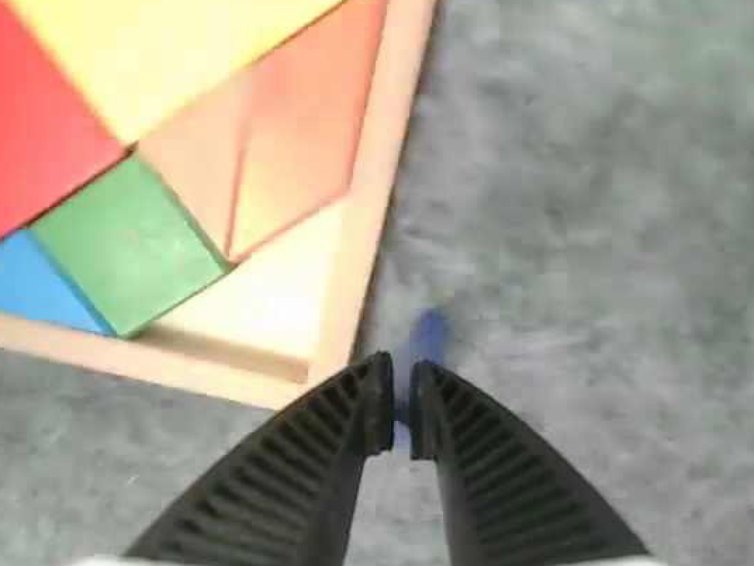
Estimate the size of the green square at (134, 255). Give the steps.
Actual size ≈ 3.5 cm
Endpoints: (83, 188), (174, 306)
Size in pixels = √((174 - 83)² + (306 - 188)²) = 149 px
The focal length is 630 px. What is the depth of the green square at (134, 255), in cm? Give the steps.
Depth = focal length × actual size / size in pixels = 630 × 3.5 / 149 = 14.8 cm
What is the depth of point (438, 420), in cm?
11.1
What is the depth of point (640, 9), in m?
0.146
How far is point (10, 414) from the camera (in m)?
0.183
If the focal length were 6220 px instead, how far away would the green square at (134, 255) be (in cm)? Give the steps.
Depth = focal length × actual size / size in pixels = 6220 × 3.5 / 149 = 146.1 cm
